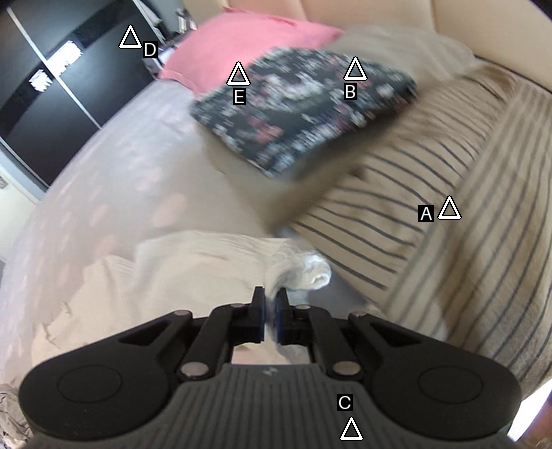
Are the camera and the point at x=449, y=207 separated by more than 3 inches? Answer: yes
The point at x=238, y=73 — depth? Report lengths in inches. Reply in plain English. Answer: Measured from the camera, the point at x=238, y=73 is 15.5 inches away.
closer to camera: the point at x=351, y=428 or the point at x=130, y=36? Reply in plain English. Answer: Depth-wise, of the point at x=351, y=428 and the point at x=130, y=36, the nearer is the point at x=351, y=428.
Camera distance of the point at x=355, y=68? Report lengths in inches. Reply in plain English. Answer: The point at x=355, y=68 appears at a camera distance of 12.2 inches.
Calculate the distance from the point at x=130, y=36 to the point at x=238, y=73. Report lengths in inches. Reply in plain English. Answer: The direct distance between the point at x=130, y=36 and the point at x=238, y=73 works out to 83.0 inches.
